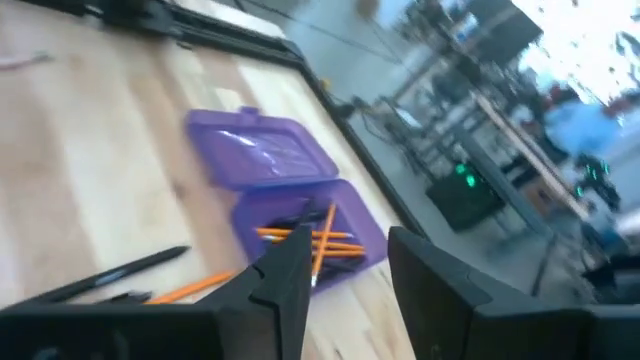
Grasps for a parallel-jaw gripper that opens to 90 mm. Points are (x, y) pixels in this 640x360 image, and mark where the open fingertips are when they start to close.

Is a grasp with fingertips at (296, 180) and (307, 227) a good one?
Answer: Yes

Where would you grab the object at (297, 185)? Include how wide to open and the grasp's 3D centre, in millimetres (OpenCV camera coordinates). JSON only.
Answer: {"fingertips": [[293, 177], [306, 231]], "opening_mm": 90, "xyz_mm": [-31, 28, 448]}

